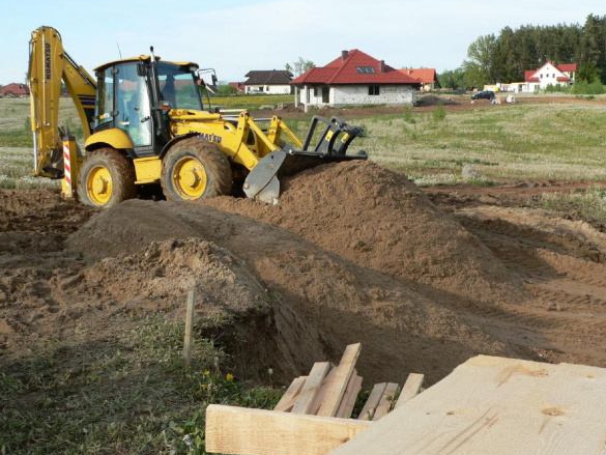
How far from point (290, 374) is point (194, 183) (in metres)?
6.26

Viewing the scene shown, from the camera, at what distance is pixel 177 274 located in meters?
6.59

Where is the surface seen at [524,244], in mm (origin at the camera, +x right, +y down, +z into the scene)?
(3369, 252, 11975)

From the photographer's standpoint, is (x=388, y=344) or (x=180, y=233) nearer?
(x=388, y=344)

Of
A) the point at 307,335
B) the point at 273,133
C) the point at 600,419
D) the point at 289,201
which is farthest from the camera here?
the point at 273,133

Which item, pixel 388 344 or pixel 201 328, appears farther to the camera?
pixel 388 344

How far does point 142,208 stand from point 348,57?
186 ft

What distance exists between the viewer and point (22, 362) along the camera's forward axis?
496cm

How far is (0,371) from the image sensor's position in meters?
4.84

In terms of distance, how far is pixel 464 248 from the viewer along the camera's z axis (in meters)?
10.2

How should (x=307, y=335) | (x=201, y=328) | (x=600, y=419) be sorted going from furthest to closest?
(x=307, y=335) > (x=201, y=328) > (x=600, y=419)

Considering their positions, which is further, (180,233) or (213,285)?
(180,233)

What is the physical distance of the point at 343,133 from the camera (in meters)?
11.8

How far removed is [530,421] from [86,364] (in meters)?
3.47

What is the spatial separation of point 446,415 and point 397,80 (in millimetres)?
61610

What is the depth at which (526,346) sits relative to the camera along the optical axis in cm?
812

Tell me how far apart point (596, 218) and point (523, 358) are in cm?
806

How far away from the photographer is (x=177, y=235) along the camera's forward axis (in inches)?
346

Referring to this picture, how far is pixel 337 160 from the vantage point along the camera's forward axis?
11472 millimetres

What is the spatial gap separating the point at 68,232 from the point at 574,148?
25646 millimetres

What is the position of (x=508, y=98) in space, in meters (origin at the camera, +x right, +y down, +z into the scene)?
(17.84, -11.18, 68.52)

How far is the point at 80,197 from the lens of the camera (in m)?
13.7

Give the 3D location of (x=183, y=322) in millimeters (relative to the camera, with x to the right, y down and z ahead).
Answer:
(-834, 667, 5494)
